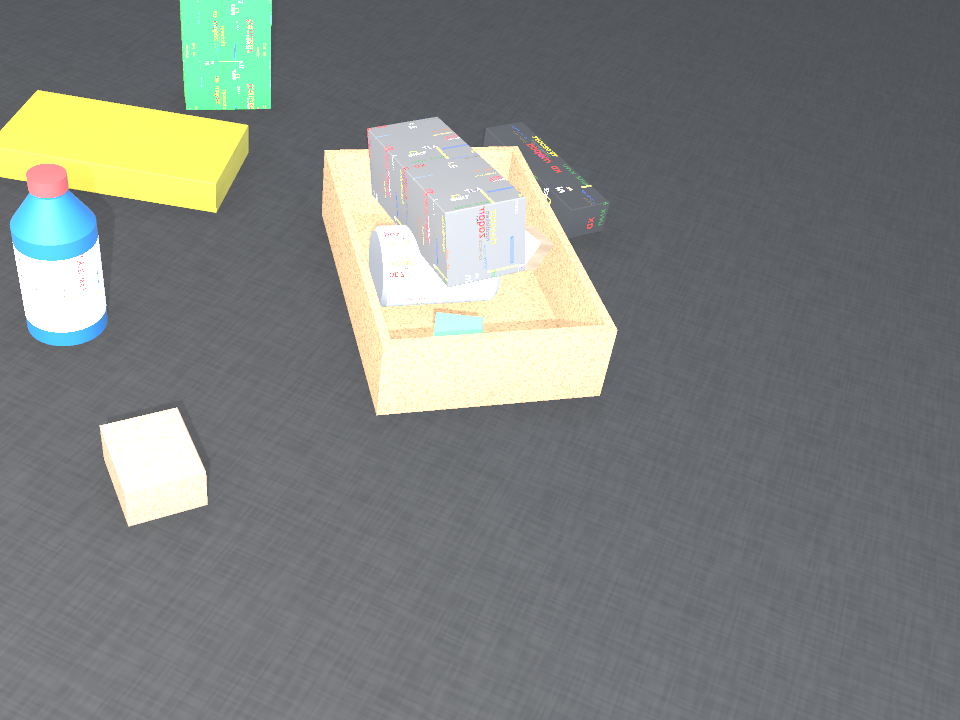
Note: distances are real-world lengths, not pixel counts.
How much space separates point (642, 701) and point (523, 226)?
397 millimetres

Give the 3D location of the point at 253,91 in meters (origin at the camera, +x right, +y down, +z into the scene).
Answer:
(-0.259, -0.307, 1.260)

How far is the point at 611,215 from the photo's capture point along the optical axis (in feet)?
3.939

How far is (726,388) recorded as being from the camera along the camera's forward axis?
1.002 m

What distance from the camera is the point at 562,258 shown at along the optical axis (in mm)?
1014

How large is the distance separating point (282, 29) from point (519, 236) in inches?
26.55

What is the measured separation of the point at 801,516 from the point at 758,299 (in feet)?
0.963

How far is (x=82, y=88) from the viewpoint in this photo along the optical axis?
4.139ft

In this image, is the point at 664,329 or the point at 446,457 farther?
the point at 664,329

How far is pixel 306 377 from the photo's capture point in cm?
94.1

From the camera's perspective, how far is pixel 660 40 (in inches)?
61.94

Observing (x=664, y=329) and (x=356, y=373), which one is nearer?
(x=356, y=373)

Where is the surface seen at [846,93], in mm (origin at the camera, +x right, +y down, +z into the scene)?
(505, -367, 1518)

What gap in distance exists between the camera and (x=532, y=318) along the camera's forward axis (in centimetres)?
103.9

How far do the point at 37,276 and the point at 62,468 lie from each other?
0.164 metres

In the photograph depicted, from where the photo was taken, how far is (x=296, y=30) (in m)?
1.447

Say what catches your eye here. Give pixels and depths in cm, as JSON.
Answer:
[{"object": "box", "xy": [555, 180], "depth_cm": 116.9}]
